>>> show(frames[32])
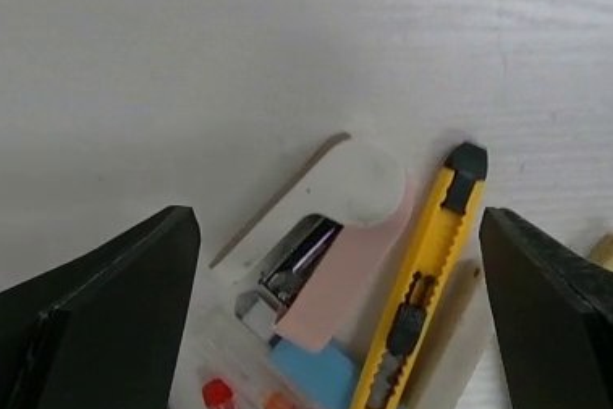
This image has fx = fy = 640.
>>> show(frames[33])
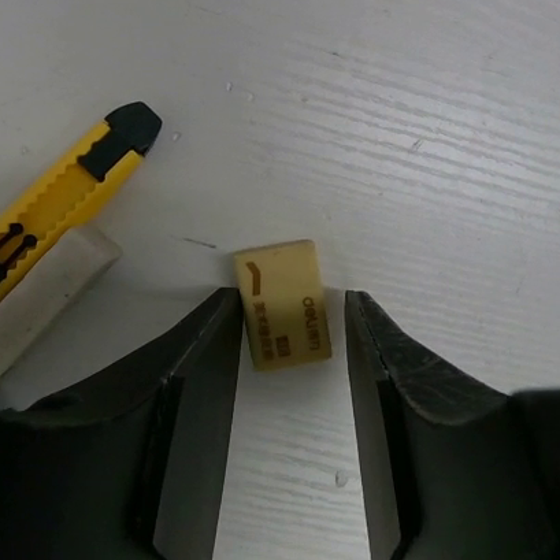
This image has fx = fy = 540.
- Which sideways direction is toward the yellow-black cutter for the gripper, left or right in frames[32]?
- Right.
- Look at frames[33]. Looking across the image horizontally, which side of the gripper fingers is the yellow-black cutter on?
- Left.
